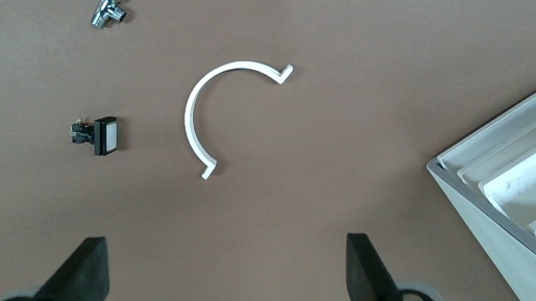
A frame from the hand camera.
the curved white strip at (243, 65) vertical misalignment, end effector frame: 6 cm up
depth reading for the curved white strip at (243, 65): 56 cm
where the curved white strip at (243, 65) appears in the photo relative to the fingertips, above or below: above
